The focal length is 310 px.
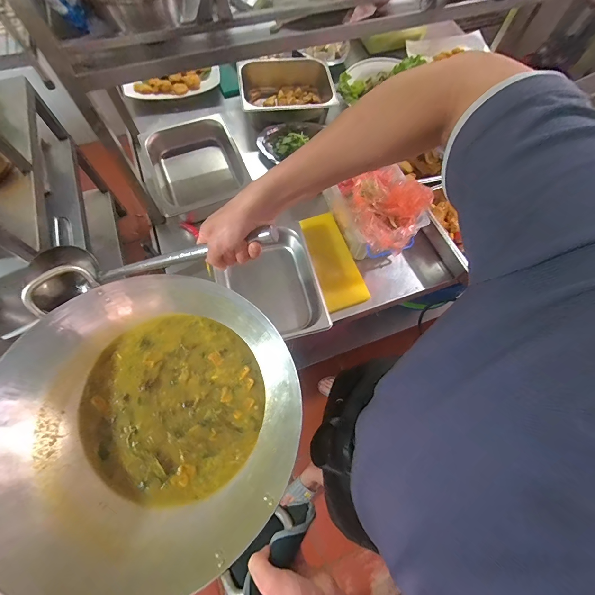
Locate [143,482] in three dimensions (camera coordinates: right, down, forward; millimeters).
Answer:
(-269, 323, 537)

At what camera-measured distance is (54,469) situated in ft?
1.686

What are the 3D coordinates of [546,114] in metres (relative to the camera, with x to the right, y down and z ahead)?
(0.181, -0.133, 0.223)

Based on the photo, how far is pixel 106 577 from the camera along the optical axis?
0.434 metres

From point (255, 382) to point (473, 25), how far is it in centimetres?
149.5

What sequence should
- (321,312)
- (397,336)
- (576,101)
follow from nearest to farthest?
(576,101), (321,312), (397,336)

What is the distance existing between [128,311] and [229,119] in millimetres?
824

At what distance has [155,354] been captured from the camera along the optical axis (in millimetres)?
620

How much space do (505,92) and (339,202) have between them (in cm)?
63.0

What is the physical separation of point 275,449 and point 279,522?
0.110 meters

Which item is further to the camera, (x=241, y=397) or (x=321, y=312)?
(x=321, y=312)

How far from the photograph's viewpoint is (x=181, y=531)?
0.488 m

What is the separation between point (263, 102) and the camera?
3.705 feet

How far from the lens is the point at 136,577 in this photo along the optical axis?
0.435 m

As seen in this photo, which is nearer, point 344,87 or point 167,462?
point 167,462

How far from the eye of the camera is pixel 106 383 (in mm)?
596

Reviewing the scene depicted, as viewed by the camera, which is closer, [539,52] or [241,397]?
[241,397]

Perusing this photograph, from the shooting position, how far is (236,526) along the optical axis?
1.534 feet

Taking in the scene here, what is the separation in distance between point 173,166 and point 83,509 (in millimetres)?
994

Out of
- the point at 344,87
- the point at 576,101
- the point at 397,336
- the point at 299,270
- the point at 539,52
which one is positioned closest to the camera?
the point at 576,101

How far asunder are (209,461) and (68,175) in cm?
141.5

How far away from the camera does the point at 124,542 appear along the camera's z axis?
0.479 metres

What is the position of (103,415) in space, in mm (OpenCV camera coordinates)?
(-363, 221, 574)
